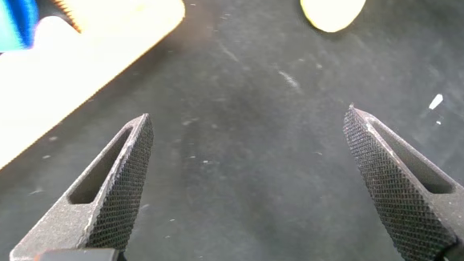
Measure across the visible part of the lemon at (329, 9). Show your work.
True span: about 6.0 cm
Edges: (301, 9), (361, 9)
Span in the image = 361 - 301 = 60 px
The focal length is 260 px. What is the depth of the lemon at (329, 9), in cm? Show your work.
Depth = focal length * true span / span in the image = 260 * 6.0 / 60 = 26.0 cm
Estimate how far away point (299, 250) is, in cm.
22.7
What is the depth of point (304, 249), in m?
0.23
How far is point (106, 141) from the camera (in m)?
0.24
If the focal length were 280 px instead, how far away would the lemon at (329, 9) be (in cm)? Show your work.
Depth = focal length * true span / span in the image = 280 * 6.0 / 60 = 28.0 cm
